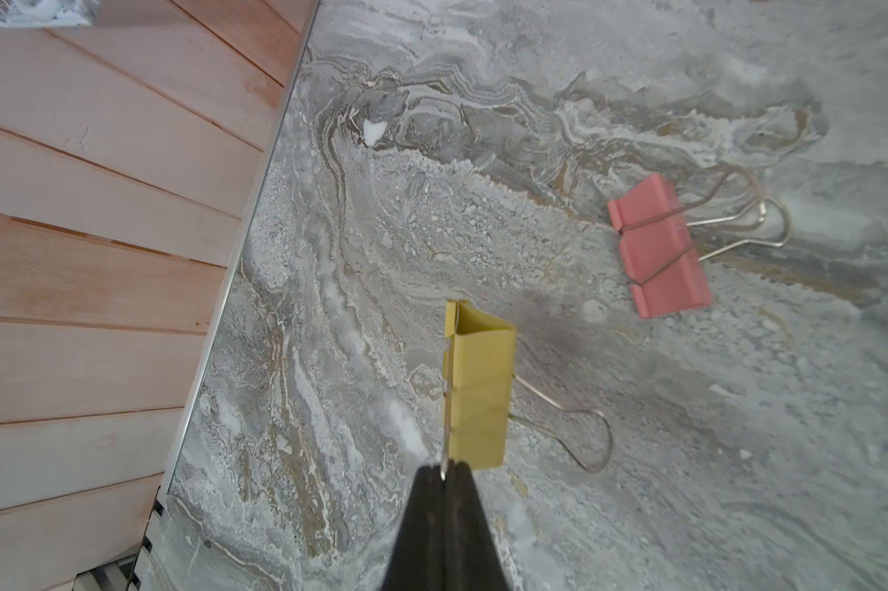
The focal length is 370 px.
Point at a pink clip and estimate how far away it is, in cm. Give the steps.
Location: (669, 284)
Opposite edges: (635, 185), (677, 310)
Size in the image = sqrt((677 - 635)**2 + (310 - 185)**2) = 132 px
True size ~ 5.0 cm
Distance from the camera = focal length * true size / size in the image = 370 * 5.0 / 132 = 14.0 cm
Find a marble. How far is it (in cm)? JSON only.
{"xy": [524, 66], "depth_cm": 20.7}
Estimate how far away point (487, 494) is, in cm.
17.5
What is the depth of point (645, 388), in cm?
15.4
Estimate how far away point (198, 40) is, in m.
0.313
